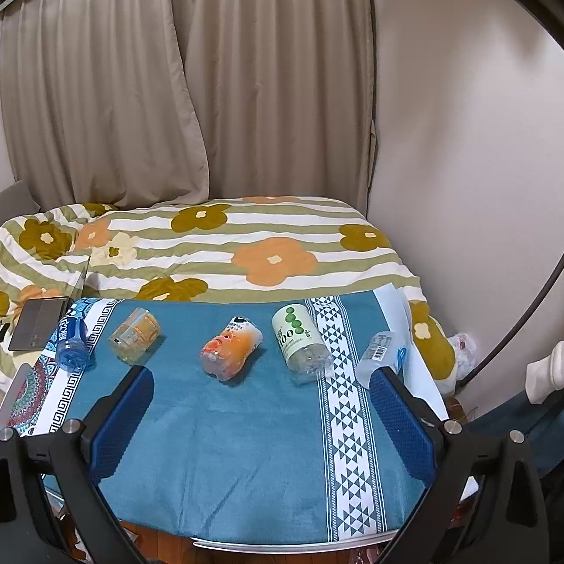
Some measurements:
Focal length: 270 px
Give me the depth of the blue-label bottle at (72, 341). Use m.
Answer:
0.358 m.
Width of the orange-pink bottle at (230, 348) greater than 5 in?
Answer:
no
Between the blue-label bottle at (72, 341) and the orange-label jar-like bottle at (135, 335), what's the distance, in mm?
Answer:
I'd say 120 mm.
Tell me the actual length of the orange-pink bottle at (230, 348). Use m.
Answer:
Estimated 0.097 m.
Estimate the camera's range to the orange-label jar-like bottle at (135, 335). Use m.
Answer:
Roughly 0.381 m from the viewpoint.
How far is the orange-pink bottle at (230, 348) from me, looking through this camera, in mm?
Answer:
That's 356 mm.
